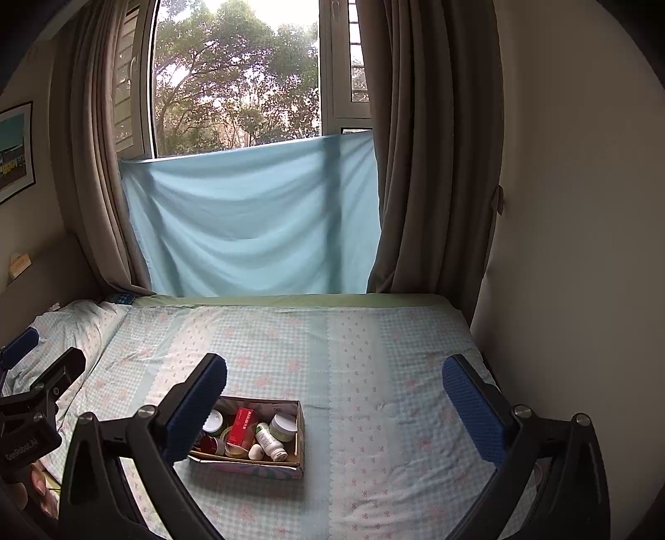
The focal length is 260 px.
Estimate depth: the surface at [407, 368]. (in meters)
0.739 m

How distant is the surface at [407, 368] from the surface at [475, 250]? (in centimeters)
54.8 cm

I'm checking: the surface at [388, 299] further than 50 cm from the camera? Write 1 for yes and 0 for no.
1

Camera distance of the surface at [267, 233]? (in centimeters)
113.8 cm

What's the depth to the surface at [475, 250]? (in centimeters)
90.6 cm

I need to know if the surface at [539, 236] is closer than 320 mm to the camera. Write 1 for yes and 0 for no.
0

